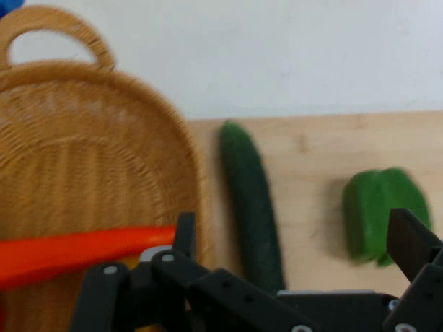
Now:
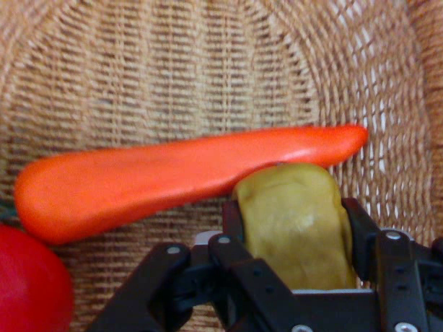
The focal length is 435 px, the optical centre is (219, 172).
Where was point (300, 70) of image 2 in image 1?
[152, 186]
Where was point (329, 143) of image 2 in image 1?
[154, 229]
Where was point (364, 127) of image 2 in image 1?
hidden
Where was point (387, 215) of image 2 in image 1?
hidden
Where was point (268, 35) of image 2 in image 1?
[135, 167]
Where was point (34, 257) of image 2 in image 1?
out of view
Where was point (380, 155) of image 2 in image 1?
hidden
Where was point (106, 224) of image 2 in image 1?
[21, 279]
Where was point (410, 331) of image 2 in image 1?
on the gripper
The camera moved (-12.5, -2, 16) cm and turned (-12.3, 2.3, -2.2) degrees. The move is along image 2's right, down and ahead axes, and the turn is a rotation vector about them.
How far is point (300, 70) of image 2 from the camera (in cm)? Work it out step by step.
Match in image 1: (152, 186)
Lens distortion: small
With the camera's turn undone = (152, 186) rotated by (12.3, -2.3, 2.2) degrees = (134, 88)
Disparity in x = 134 - 300 = -166 px
Pixels from centre = 134 - 219 = -85 px
Depth = (focal length * move right - pixels from centre * move ahead) / disparity = (435 * (-12.5) - (-85) * 16) / (-166) = (-5437.5 - (-1360)) / (-166) = -4077.5 / (-166) = 24.6 cm
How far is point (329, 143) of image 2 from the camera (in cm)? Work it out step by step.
Match in image 1: (154, 229)
Lens distortion: small
With the camera's turn undone = (154, 229) rotated by (12.3, -2.3, 2.2) degrees = (136, 132)
Disparity in x = 136 - 329 = -193 px
Pixels from centre = 136 - 219 = -83 px
Depth = (focal length * move right - pixels from centre * move ahead) / disparity = (435 * (-12.5) - (-83) * 16) / (-193) = (-5437.5 - (-1328)) / (-193) = -4109.5 / (-193) = 21.3 cm
